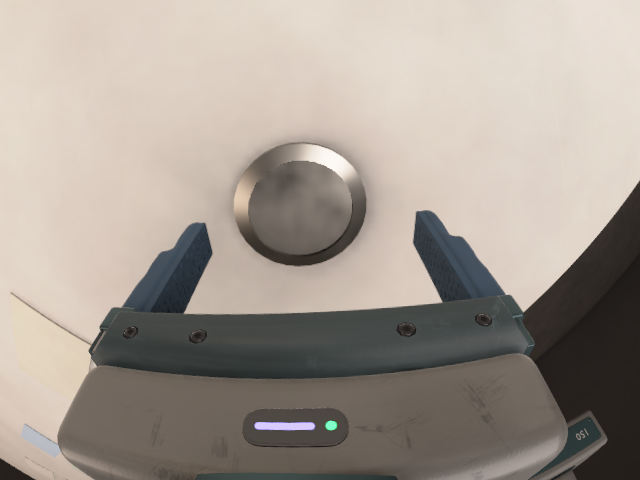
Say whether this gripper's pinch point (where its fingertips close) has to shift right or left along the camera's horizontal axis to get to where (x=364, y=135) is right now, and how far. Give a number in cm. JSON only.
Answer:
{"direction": "right", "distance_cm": 3.4}

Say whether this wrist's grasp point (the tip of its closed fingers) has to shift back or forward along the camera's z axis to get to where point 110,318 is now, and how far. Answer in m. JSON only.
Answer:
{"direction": "back", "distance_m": 0.076}

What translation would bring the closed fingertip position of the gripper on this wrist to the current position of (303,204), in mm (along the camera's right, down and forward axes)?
(-6, -20, 43)

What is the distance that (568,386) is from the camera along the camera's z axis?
4.594 feet

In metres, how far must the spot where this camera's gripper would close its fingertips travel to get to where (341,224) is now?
0.057

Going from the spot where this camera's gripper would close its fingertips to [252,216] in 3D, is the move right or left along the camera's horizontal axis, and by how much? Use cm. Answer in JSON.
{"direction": "left", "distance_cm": 4.0}

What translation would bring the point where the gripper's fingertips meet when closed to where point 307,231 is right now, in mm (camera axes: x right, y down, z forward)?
(-4, -2, 53)

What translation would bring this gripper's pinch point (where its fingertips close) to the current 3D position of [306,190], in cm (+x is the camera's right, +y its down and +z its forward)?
(-0.4, -2.8, 3.8)

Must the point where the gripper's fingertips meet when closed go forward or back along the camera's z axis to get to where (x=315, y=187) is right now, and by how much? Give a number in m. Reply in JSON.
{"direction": "forward", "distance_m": 0.038}

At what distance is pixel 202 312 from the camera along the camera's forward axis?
0.824 ft

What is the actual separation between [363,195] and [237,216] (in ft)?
0.281

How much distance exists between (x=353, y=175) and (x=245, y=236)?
84 millimetres

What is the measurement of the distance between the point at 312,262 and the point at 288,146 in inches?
3.39

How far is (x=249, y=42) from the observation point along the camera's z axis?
15.8 cm

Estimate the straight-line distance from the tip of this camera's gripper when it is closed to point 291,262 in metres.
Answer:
0.067

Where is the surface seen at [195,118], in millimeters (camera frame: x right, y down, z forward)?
(-78, -77, 176)

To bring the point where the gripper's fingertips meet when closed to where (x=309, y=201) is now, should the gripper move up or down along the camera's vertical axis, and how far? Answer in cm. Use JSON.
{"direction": "up", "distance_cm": 2.1}

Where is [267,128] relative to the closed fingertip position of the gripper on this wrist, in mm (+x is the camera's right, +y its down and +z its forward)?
(-28, -66, 21)

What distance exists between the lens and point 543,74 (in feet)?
0.575

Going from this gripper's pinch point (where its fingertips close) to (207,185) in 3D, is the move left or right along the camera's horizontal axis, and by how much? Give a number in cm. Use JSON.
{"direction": "left", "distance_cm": 7.1}
